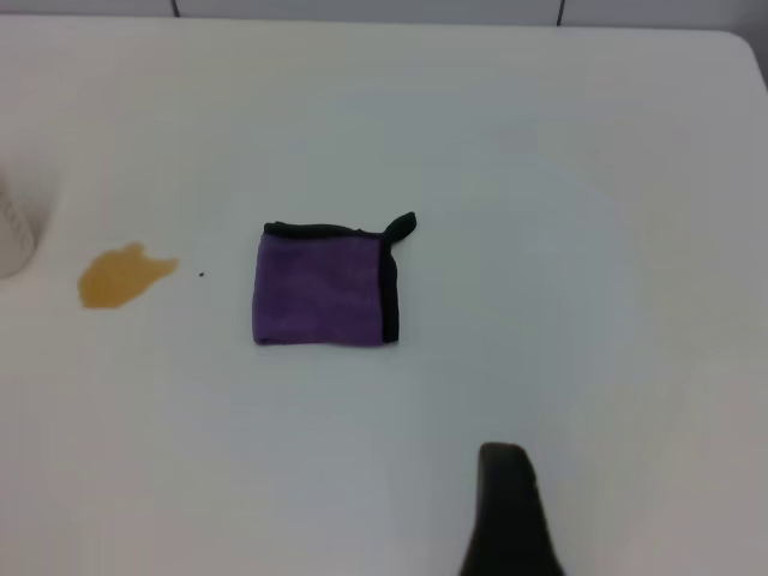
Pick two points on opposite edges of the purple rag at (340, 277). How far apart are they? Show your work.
Real size ≈ 11.1 cm
Edges: (255, 276), (394, 279)
Apparent size = √((394 - 255)² + (279 - 276)²) = 139 px
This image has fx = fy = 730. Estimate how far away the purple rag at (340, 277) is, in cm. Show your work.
Depth = focal length × real size / apparent size = 730 × 11.1 / 139 = 58.3 cm
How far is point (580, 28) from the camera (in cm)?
76.1
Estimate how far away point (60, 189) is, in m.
0.649
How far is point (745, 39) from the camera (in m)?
0.768
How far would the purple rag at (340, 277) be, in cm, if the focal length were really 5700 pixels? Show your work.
Depth = focal length × real size / apparent size = 5700 × 11.1 / 139 = 455.2 cm
